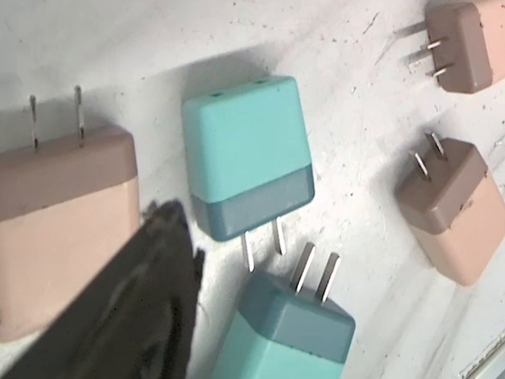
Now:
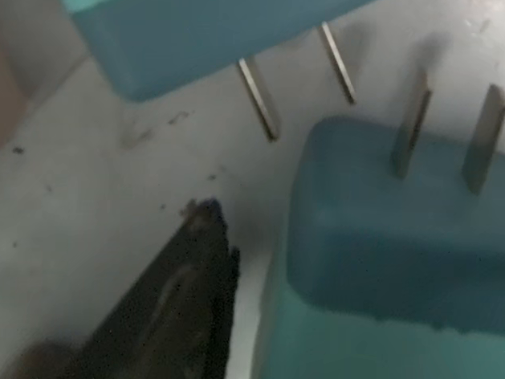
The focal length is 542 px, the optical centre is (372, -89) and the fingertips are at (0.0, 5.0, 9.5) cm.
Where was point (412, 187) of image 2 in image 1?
[304, 292]
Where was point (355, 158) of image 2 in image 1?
[284, 280]
